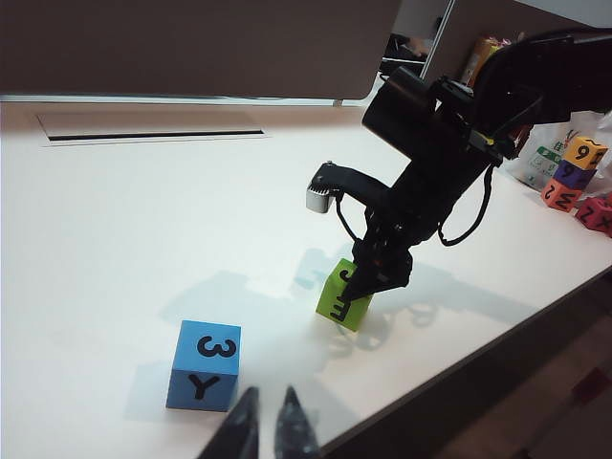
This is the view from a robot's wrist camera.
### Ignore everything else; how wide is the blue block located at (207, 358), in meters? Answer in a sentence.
The blue block located at (207, 358) is roughly 0.051 meters across.

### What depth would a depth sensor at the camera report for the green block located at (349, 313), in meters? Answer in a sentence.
The estimated depth of the green block located at (349, 313) from the camera is 0.486 meters.

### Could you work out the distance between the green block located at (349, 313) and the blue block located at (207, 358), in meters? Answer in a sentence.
distance from the green block located at (349, 313) to the blue block located at (207, 358) is roughly 0.183 meters

